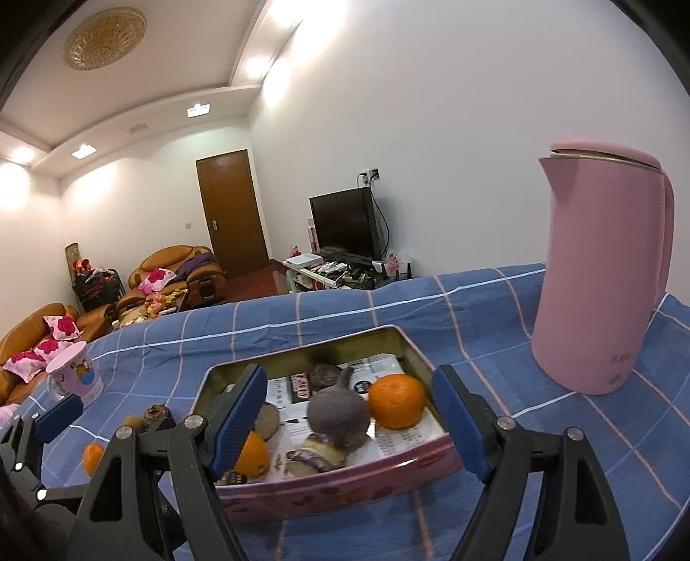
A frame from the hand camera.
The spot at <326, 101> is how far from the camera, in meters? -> 1.66
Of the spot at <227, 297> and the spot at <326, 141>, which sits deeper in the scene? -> spot at <227, 297>
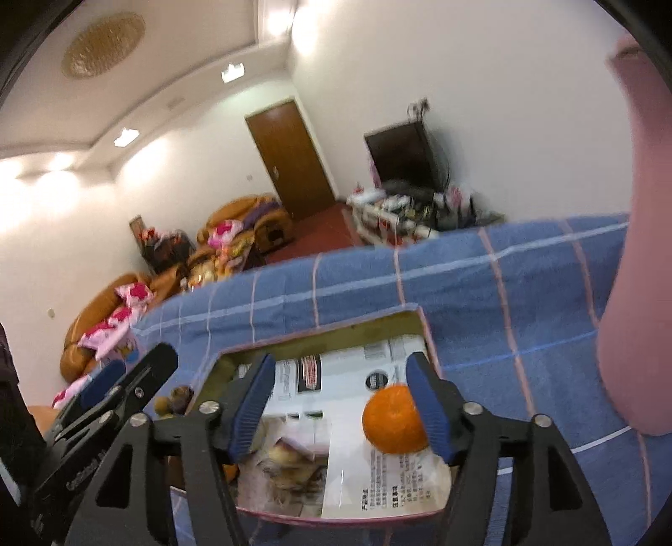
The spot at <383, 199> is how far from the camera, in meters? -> 1.86
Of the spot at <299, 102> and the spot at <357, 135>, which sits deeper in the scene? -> spot at <299, 102>
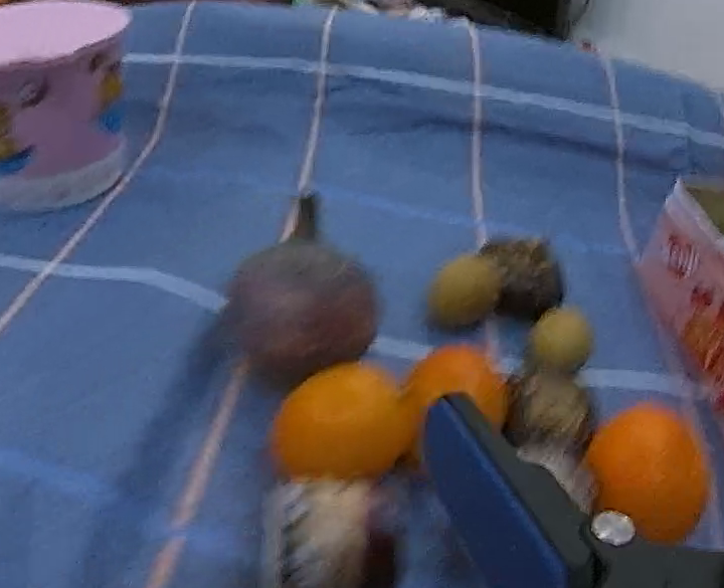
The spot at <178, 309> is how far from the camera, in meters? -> 0.22
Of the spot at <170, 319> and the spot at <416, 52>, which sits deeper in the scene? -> spot at <416, 52>
